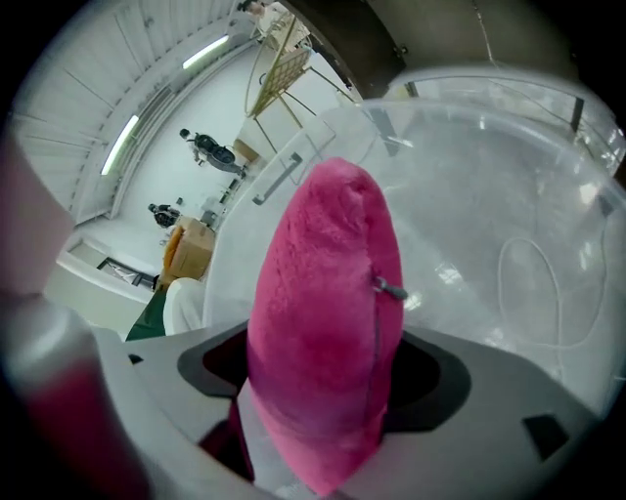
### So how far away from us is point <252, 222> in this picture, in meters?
0.399 meters.

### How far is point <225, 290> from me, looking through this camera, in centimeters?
27.6 centimeters.

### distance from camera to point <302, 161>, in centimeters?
33.6 centimeters.

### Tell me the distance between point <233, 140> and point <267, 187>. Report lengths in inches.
167.7 inches.

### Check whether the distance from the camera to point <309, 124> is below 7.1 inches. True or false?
False.

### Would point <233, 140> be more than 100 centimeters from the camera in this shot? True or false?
True.

